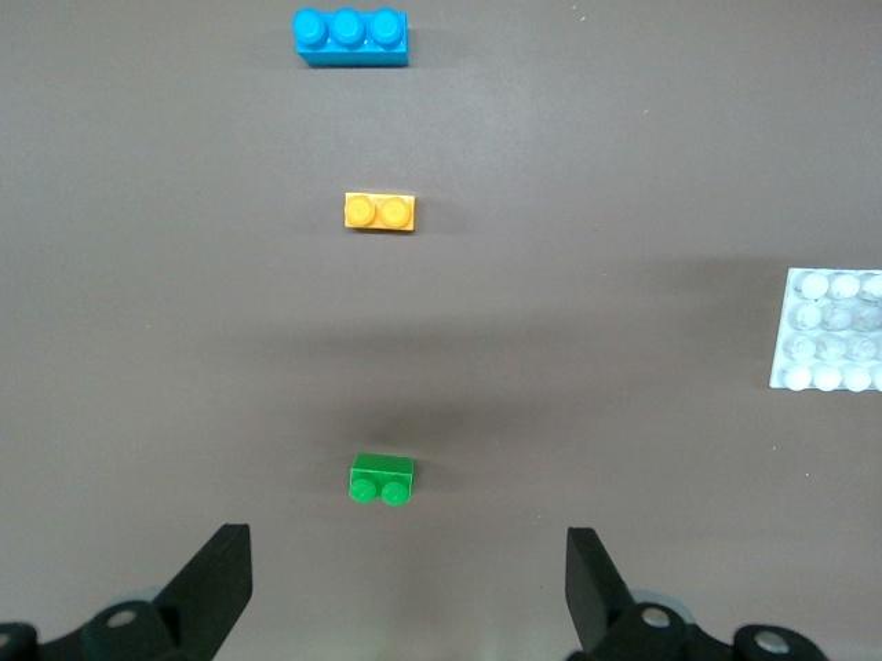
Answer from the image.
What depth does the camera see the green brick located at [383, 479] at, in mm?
538 mm
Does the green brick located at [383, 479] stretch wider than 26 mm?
yes
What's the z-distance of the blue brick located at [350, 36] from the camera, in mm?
438 mm
